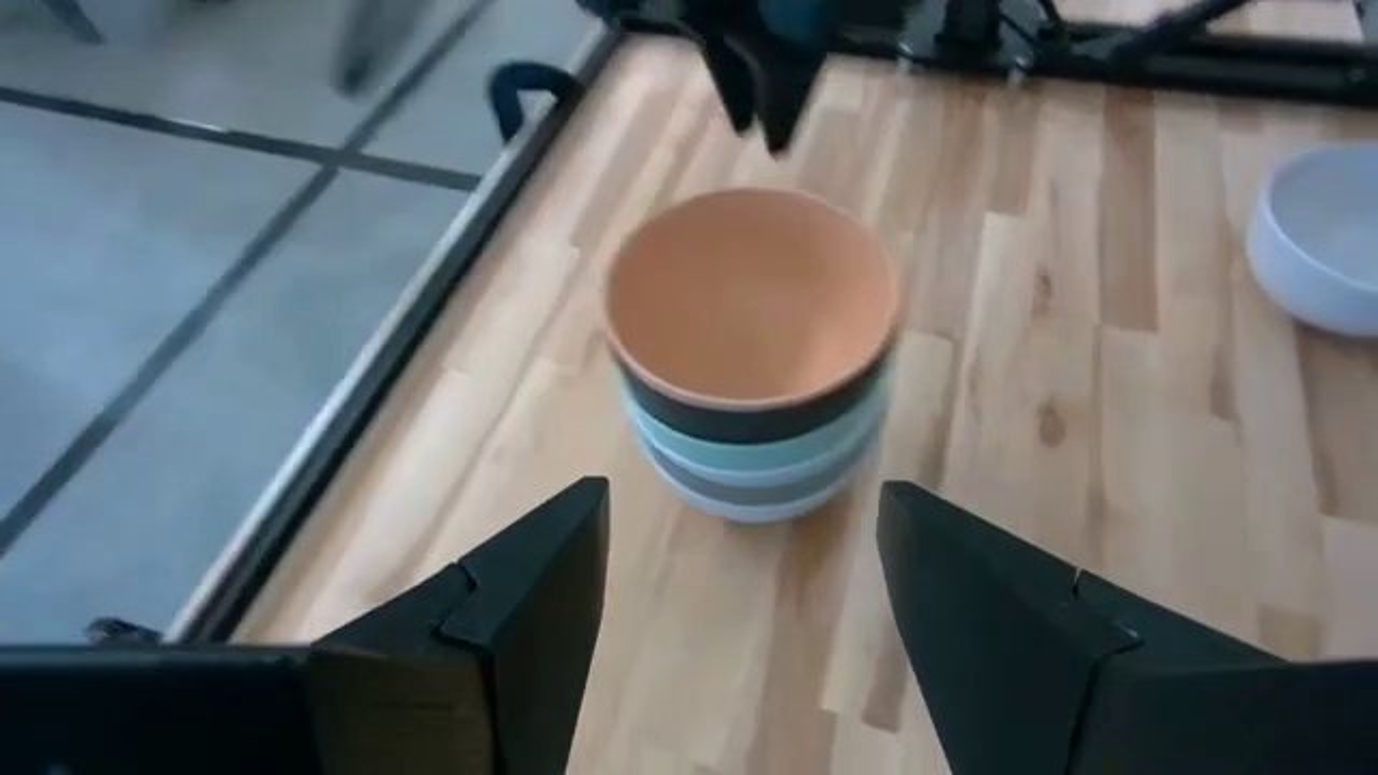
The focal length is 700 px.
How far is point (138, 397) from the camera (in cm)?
167.0
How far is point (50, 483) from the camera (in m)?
1.562
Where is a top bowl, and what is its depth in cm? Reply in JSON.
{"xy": [754, 283], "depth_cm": 37.9}
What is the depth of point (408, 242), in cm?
188.1
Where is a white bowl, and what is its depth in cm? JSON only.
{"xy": [1314, 229], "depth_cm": 50.9}
